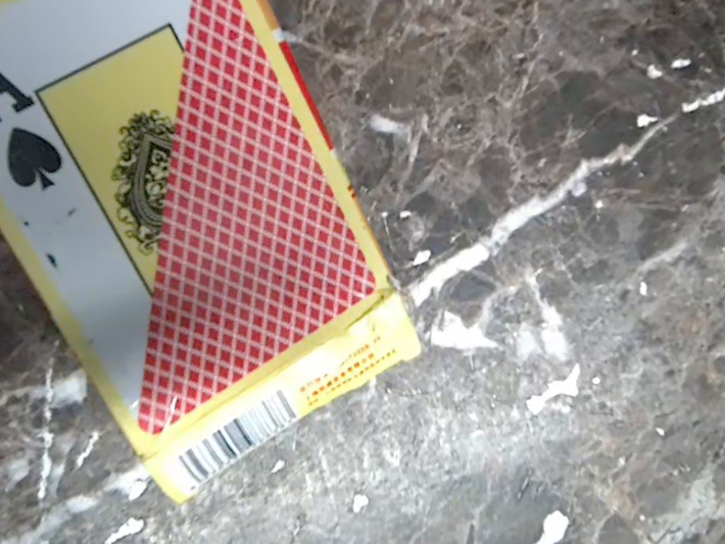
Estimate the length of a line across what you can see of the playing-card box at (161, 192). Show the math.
Actual span ~ 6.5 cm
Endpoints: (25, 268), (314, 108)
Span in the image = sqrt((314 - 25)**2 + (268 - 108)**2) = 330 px
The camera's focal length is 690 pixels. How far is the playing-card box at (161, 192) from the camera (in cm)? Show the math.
Distance from the camera = focal length * actual span / span in the image = 690 * 6.5 / 330 = 13.6 cm
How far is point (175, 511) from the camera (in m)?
0.17
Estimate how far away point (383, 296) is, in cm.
15.6
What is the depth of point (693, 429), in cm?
21.0
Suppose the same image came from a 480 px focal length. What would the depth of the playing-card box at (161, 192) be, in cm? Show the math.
Distance from the camera = focal length * actual span / span in the image = 480 * 6.5 / 330 = 9.5 cm
